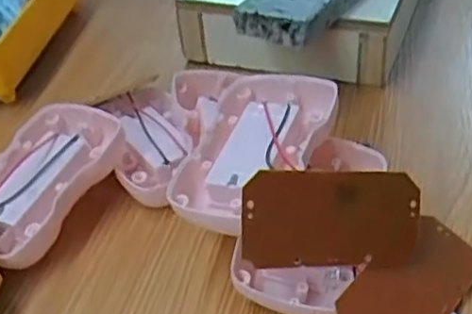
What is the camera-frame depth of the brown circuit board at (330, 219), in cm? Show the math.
Edges: (241, 219), (419, 219)
Actual span parallel to the image plane: about 7.0 cm
Apparent span = 419 - 241 = 178 px
Focal length: about 670 px
Depth = focal length * actual span / apparent span = 670 * 7.0 / 178 = 26.3 cm
